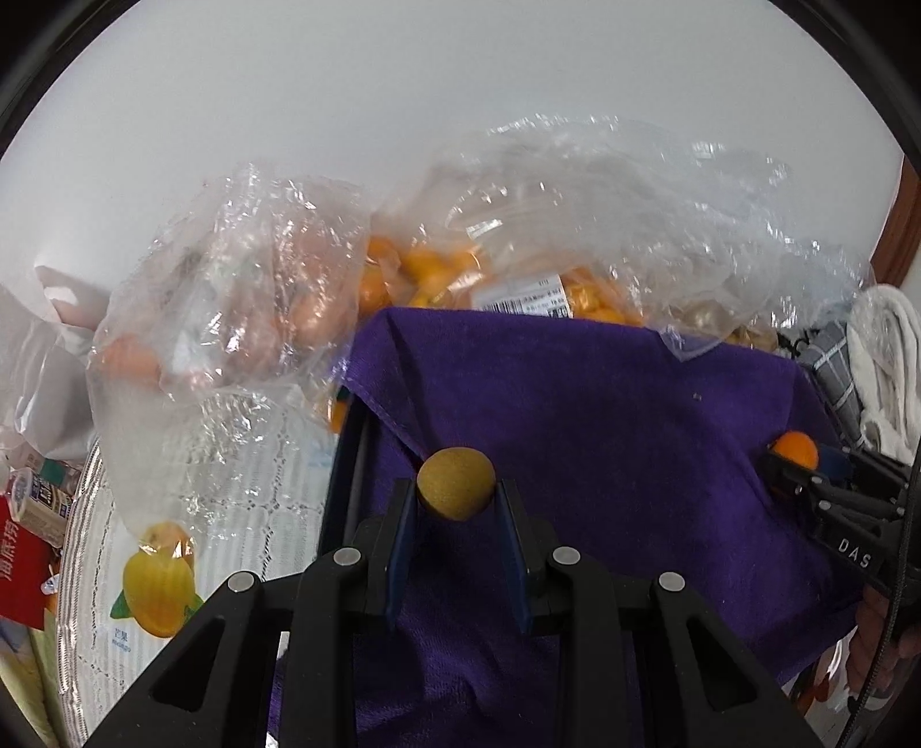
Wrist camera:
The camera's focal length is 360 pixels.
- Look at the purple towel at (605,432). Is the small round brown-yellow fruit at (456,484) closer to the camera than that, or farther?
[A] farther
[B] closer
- [B] closer
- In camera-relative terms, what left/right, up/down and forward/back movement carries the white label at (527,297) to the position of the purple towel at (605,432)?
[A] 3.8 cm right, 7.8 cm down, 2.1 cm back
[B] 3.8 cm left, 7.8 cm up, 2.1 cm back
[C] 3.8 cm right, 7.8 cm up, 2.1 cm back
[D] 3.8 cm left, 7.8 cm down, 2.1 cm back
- [A] 3.8 cm right, 7.8 cm down, 2.1 cm back
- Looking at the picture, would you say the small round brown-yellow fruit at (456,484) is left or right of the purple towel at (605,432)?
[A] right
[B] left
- [B] left
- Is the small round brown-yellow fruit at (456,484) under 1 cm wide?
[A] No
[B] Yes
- [A] No
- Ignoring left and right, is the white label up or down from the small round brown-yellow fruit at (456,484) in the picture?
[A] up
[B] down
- [A] up
